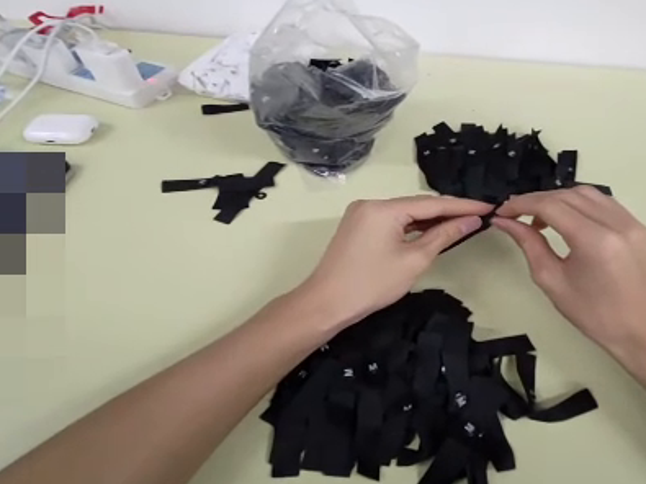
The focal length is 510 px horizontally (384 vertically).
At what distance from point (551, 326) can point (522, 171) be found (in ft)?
0.549

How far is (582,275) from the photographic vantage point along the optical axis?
296mm

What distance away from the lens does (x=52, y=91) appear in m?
0.542

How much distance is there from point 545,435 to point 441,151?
281 millimetres

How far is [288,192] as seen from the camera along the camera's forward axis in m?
0.449

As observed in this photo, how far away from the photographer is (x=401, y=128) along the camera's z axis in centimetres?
48.6

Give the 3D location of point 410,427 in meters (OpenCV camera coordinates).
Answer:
(0.054, 0.138, 0.339)

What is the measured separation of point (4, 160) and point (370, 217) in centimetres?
33.2

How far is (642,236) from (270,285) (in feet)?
0.846

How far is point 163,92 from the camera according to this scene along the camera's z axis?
52.6 cm

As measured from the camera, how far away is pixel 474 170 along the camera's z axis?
0.435 meters

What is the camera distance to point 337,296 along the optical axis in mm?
330

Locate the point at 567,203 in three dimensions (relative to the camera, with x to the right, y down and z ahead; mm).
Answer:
(148, -30, 299)

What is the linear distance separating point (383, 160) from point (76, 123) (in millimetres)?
298

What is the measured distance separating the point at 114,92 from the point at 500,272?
42.3 centimetres

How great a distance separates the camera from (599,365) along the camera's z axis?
35.3 centimetres

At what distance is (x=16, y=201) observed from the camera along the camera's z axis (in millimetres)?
475

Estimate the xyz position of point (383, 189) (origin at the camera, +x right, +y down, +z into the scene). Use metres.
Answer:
(0.054, -0.061, 0.448)
